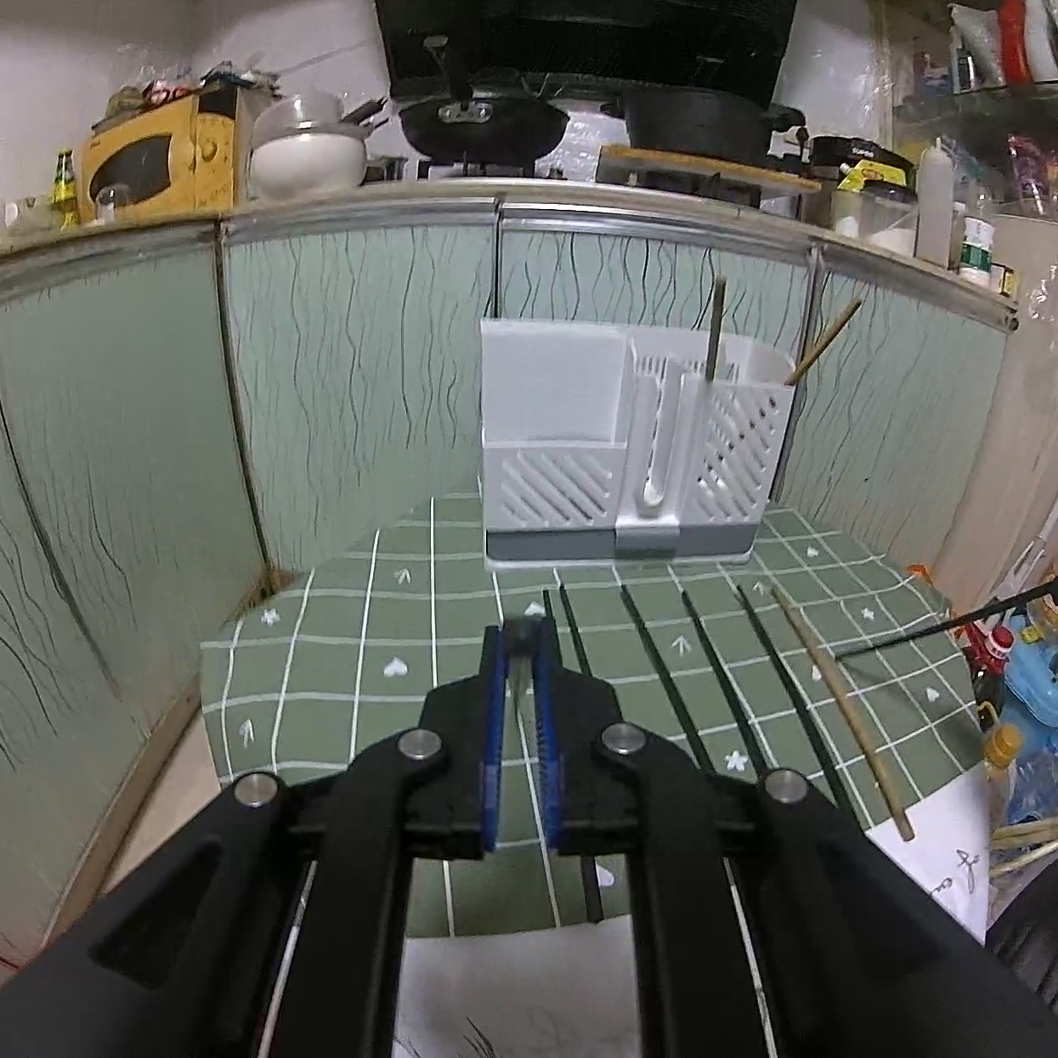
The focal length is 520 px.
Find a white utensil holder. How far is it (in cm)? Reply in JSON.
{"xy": [611, 449], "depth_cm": 37.0}
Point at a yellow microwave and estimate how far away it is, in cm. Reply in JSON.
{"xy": [182, 158], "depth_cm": 69.7}
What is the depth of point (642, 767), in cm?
6.7
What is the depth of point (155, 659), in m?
0.628
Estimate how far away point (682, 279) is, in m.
0.635
